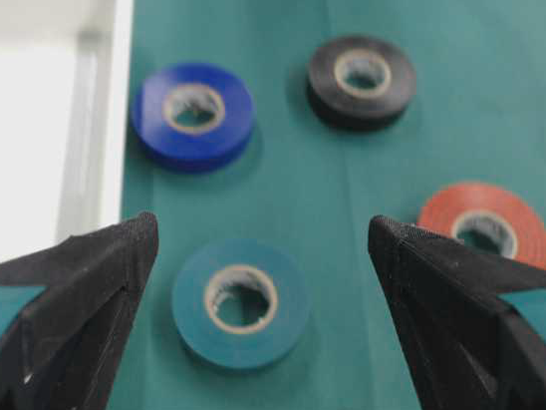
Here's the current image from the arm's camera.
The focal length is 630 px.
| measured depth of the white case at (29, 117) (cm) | 39.3 |
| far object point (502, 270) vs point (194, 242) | point (194, 242) |
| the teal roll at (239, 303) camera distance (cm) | 34.3 |
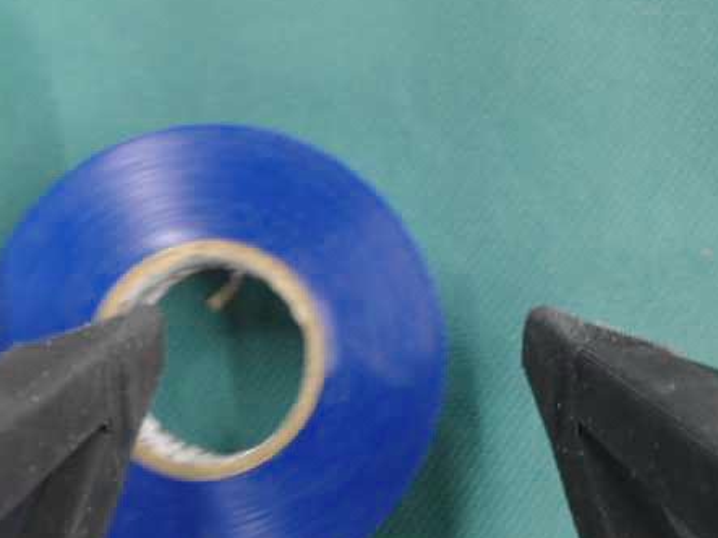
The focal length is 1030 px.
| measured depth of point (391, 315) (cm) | 16.0 |
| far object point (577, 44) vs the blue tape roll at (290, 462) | point (577, 44) |
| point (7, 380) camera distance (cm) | 12.0 |
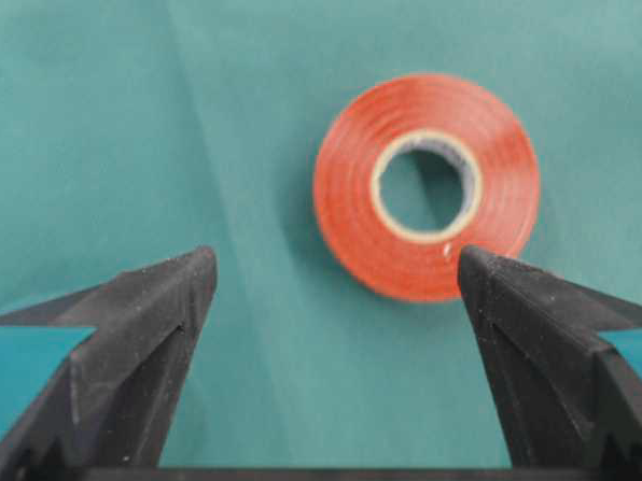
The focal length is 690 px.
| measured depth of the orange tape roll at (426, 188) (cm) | 24.4 |
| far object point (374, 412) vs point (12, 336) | point (374, 412) |
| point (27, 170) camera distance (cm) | 24.2 |
